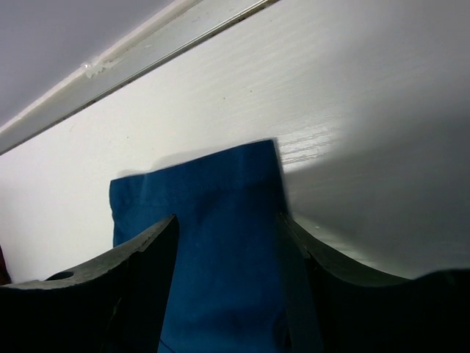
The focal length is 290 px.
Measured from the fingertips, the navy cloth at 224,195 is 2.3 centimeters away.
